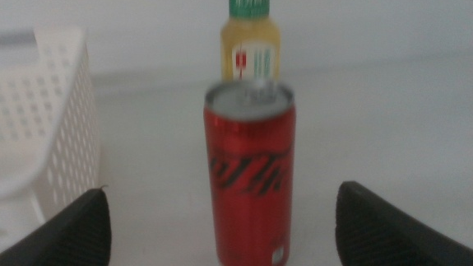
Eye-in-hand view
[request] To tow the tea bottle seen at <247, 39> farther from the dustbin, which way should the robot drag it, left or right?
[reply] right
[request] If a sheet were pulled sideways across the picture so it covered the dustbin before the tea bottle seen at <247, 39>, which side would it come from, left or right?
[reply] left
